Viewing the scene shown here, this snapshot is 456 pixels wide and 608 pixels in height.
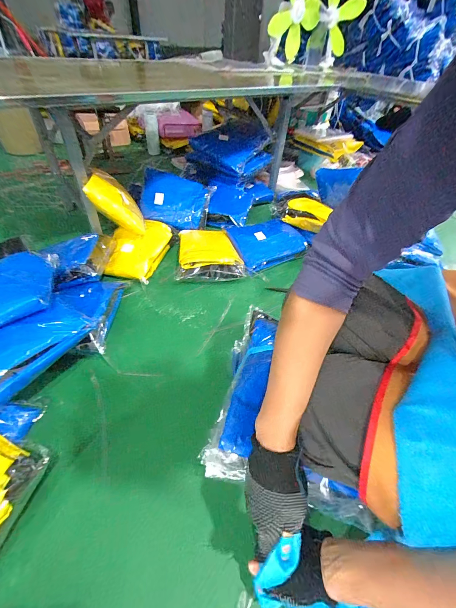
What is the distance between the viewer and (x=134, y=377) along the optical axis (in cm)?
61.0

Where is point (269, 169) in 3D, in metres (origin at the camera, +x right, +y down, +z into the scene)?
(0.200, -0.648, 1.270)

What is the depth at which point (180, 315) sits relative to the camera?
0.756 metres

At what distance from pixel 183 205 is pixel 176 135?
92.8 centimetres

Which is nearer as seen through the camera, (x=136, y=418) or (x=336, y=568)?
(x=336, y=568)

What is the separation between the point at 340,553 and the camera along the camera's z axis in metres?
0.305

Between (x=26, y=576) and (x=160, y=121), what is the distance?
6.241ft

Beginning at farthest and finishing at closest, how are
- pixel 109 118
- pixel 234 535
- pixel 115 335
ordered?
pixel 109 118 → pixel 115 335 → pixel 234 535

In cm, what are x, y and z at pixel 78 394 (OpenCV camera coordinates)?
(-32.6, 19.7, 57.2)

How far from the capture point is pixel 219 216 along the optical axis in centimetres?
105.9

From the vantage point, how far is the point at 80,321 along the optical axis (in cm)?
52.6

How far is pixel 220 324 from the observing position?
741 mm

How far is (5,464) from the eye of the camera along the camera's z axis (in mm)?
379

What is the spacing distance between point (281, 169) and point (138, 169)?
2.501 feet

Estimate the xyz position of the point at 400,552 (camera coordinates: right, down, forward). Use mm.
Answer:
(180, 259, 275)

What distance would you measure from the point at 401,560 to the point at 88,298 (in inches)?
28.08

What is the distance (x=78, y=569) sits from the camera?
15.78 inches

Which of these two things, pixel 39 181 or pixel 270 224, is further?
pixel 39 181

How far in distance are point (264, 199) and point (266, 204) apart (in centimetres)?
2.9

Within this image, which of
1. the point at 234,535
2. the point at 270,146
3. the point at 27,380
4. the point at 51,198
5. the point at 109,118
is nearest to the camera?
the point at 234,535

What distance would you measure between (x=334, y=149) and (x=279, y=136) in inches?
24.11

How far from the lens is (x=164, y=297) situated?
2.635 feet

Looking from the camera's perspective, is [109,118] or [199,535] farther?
[109,118]
